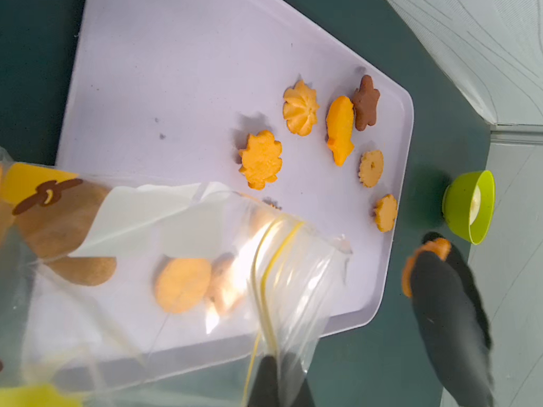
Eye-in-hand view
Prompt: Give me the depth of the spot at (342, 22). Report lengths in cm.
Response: Approximately 33.8 centimetres.

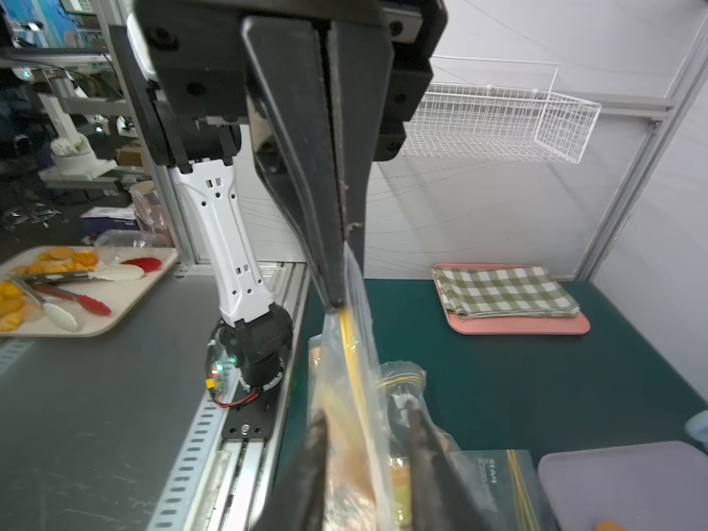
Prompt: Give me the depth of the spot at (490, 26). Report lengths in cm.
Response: Approximately 51.8 centimetres.

